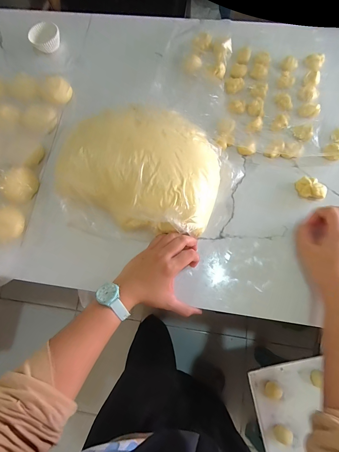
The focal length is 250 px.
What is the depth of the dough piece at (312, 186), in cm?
41.6
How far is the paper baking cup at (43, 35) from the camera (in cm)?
54.0
